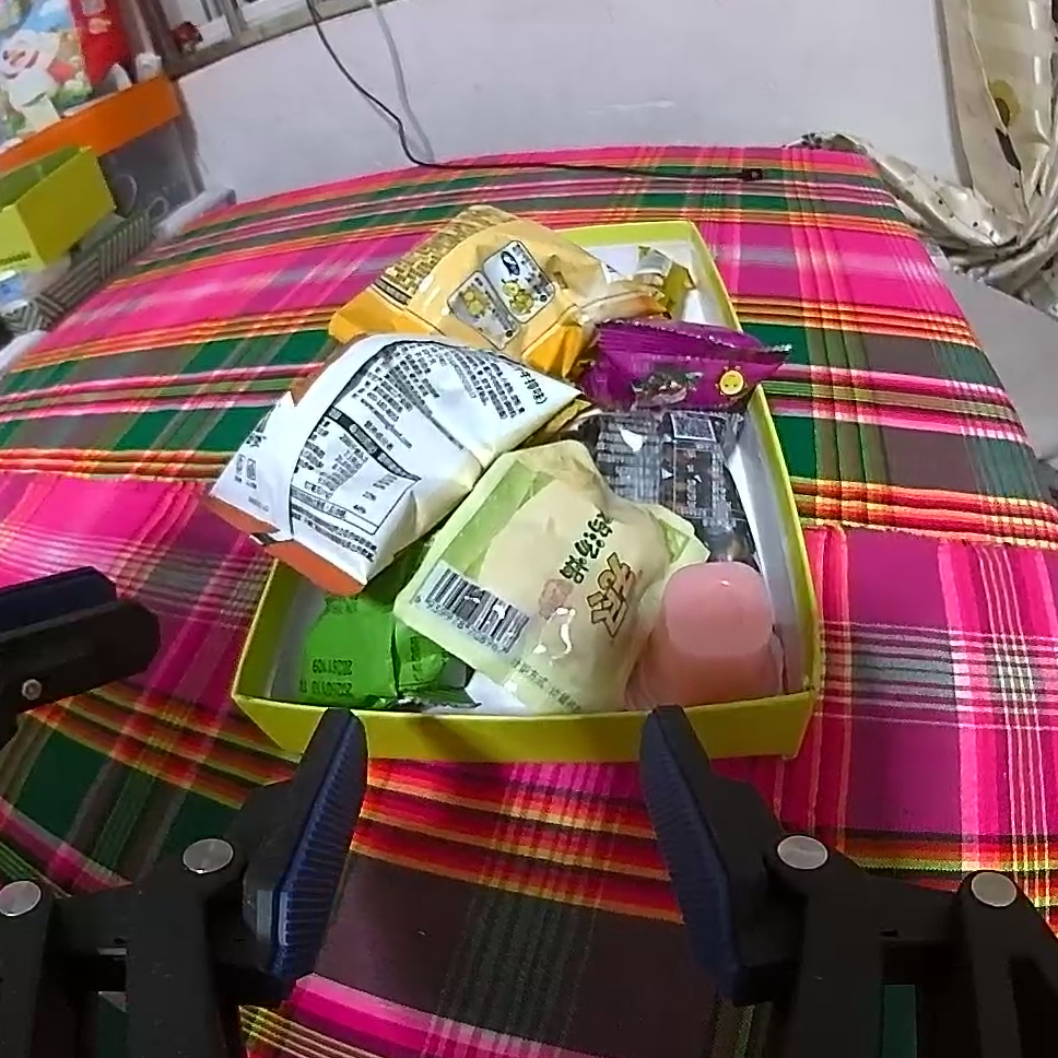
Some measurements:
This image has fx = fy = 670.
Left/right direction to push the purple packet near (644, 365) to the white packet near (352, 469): left.
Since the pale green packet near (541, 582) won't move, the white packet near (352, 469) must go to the right in the image to meet it.
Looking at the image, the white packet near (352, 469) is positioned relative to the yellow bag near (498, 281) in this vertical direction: down.
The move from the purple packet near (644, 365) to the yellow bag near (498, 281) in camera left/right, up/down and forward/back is 4.6 cm left, 3.7 cm up and 2.1 cm forward.
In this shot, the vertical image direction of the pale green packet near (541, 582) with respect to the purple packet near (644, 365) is down.
